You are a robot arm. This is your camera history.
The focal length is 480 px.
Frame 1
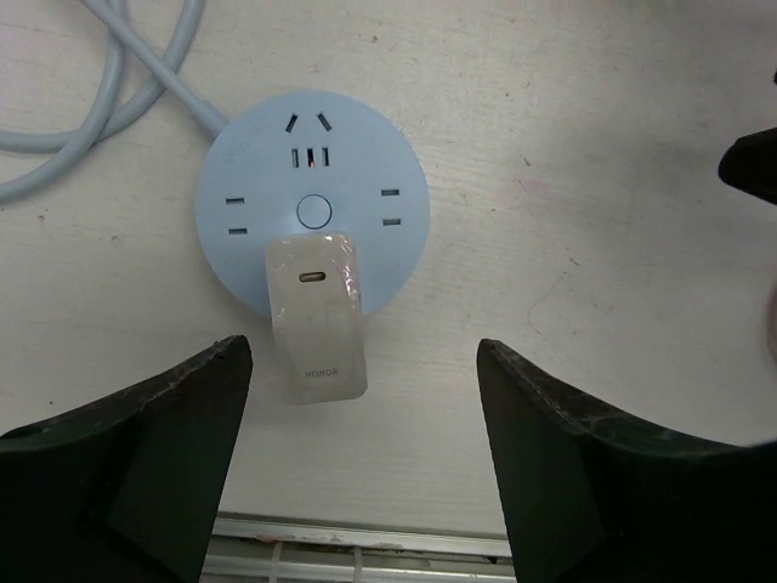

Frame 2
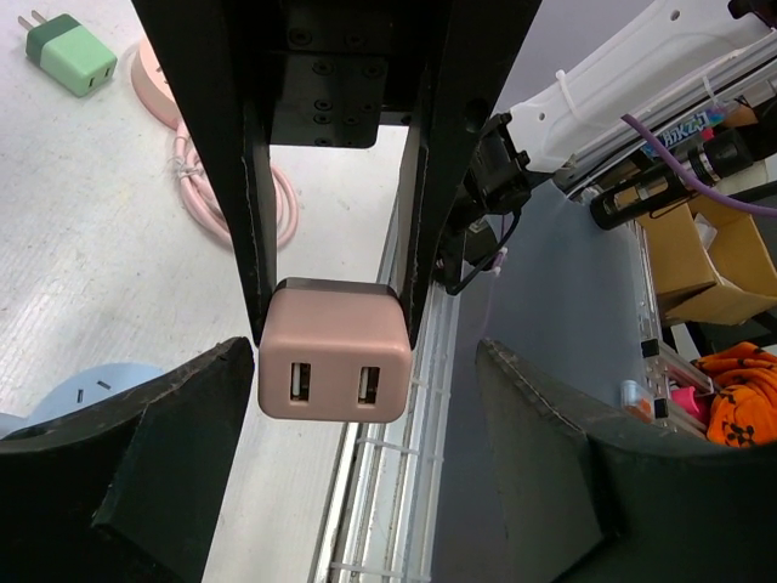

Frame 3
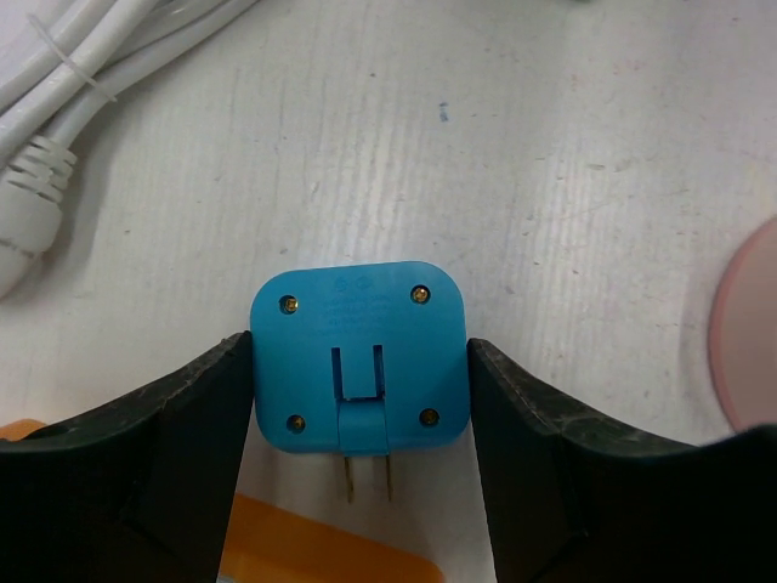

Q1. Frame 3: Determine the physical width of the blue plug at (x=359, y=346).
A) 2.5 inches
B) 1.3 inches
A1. A)

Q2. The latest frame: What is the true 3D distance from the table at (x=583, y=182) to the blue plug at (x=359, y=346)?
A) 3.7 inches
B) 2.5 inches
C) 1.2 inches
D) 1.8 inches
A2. A)

